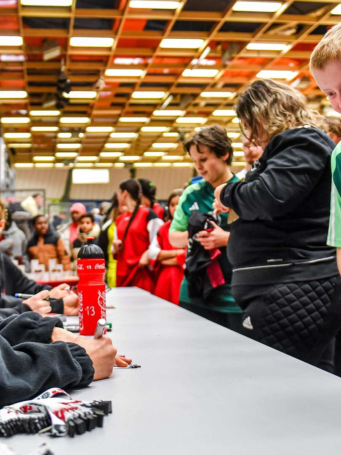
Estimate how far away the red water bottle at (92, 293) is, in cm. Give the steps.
Endpoints: (89, 238), (92, 335)
Real span ≈ 24.8 cm
Span in pixels = √((92 − 89)² + (335 − 238)²) = 97 px
Focal length ≈ 530 px
Distance = focal length × real span / span in pixels = 530 × 24.8 / 97 = 135.5 cm
